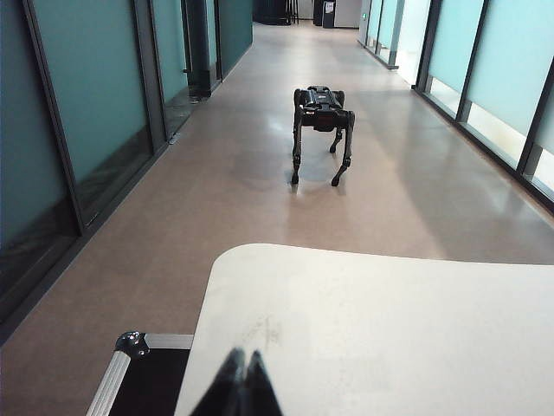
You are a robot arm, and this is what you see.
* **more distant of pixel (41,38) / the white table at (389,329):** pixel (41,38)
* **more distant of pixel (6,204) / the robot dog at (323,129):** the robot dog at (323,129)
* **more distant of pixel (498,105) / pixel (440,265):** pixel (498,105)
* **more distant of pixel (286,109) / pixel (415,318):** pixel (286,109)
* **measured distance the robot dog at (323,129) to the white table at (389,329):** 1.96 m
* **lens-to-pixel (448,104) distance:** 3.90 m
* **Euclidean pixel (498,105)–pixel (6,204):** 3.02 m
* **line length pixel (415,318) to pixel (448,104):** 4.03 m
